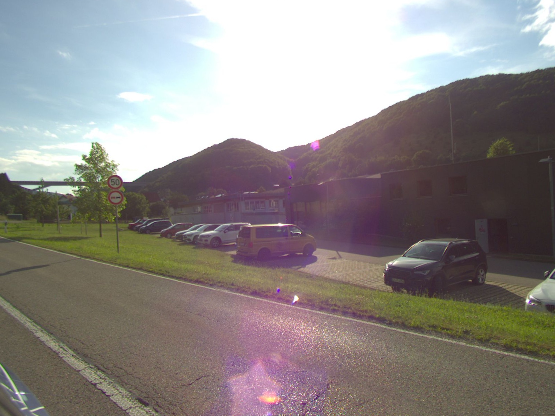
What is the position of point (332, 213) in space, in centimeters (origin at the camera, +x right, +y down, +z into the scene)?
(475, 44, 2960)

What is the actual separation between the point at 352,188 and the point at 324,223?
4351 mm

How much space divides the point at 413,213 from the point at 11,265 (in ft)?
72.6

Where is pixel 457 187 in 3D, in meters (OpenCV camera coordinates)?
(14.29, -1.61, 27.27)

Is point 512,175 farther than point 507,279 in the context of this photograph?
Yes

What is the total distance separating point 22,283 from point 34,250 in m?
9.37

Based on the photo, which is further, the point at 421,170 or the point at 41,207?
the point at 41,207

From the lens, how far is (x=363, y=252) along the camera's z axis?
22.3 metres

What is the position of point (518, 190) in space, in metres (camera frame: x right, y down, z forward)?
(13.94, -0.96, 19.72)

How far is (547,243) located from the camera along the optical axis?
18658 mm

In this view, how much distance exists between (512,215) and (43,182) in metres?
59.3

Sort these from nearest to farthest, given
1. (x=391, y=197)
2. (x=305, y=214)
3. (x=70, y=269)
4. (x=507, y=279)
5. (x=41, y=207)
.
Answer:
(x=70, y=269), (x=507, y=279), (x=391, y=197), (x=305, y=214), (x=41, y=207)

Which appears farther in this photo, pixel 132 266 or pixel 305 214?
pixel 305 214

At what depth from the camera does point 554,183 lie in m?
16.3

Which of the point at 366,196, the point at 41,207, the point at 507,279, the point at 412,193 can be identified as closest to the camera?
the point at 507,279

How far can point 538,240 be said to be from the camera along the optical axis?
19005 millimetres

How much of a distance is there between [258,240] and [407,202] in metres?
13.3

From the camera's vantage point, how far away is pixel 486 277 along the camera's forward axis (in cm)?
1224

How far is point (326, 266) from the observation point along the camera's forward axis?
17462 mm

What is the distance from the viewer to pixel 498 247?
21.5 metres

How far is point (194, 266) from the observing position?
12.6 metres

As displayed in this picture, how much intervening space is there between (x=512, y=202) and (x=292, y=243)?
13095mm

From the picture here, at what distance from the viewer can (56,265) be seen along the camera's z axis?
34.4 feet
